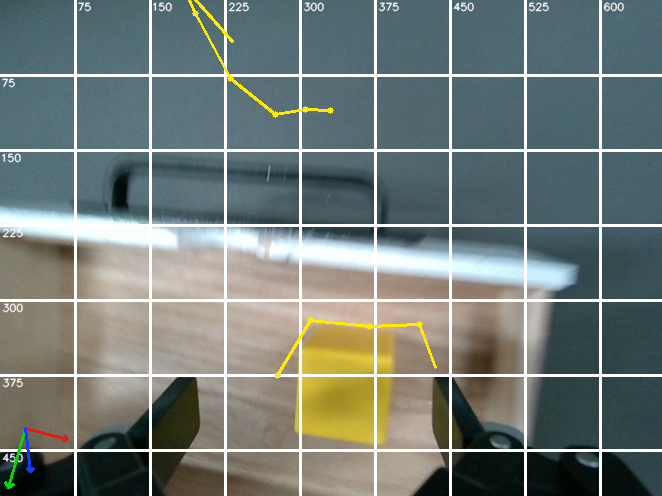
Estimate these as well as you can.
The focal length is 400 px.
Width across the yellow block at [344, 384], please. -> 1.8 inches
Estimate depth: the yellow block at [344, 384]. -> 7.6 inches
